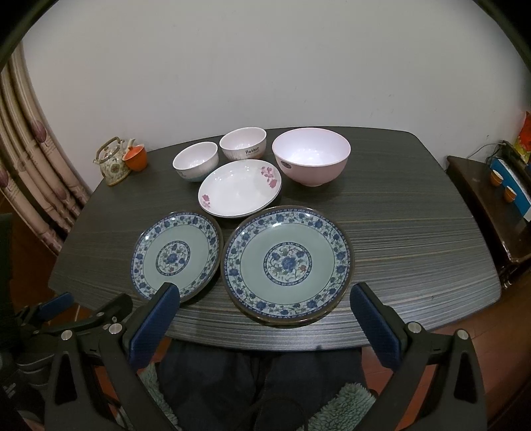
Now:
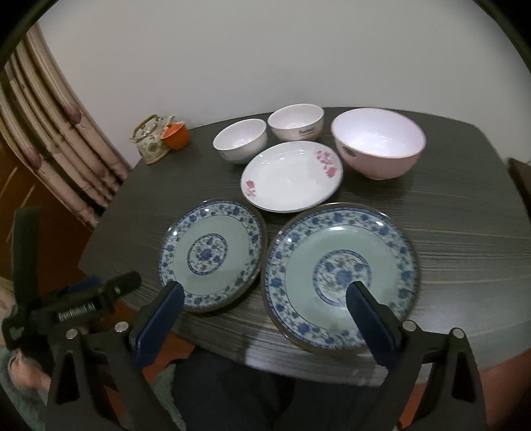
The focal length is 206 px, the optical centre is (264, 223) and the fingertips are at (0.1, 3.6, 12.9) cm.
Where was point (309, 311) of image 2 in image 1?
[263, 292]
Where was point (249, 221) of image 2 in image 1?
[206, 227]
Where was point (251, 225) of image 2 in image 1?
[209, 230]
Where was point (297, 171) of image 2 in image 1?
[245, 184]
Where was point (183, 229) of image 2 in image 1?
[150, 239]
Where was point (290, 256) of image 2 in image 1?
[243, 251]
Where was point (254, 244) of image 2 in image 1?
[212, 245]
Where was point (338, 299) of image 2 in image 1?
[286, 280]
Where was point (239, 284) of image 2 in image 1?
[203, 277]
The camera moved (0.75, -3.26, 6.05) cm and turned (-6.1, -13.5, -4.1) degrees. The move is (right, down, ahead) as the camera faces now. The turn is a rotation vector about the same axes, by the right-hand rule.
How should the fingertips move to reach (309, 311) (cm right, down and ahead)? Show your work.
Same point in image 1: (263, 292)
Lens distortion: too large to triangulate
Depth ≈ 21.7 cm
Right of the camera ≈ 5.2 cm
Down from the camera ≈ 10.1 cm
From the fingertips = (right, down, depth) - fingertips = (5.2, 10.1, 21.7) - (0.1, 3.6, 12.9) = (5.1, 6.5, 8.8) cm
Between the fingers? no
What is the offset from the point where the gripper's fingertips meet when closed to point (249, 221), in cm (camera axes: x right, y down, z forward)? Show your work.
Same point in image 1: (206, 227)
Lens distortion: small
With the camera's turn undone = (206, 227) rotated by (6.1, 13.5, 4.1) degrees = (257, 203)
Disparity in y = 203 - 221 = -18 px
Pixels from centre = 203 - 223 = -20 px
Depth = (focal length · move down - pixels from centre · move ahead) / disparity = (206 · (-3.26) - (-20) · 6.05) / (-18) = (-671.56 - (-121)) / (-18) = -550.56 / (-18) = 30.6 cm
Right of the camera = (x - centre x) · depth / focal length = (249 - 264) · 30.6 / 206 = -2.2 cm
Down from the camera = (y - centre y) · depth / focal length = (221 - 223) · 30.6 / 206 = -0.3 cm
From the fingertips = (right, down, depth) - fingertips = (-2.2, -0.3, 30.6) - (0.1, 3.6, 12.9) = (-2.3, -3.9, 17.7) cm
Between the fingers? no
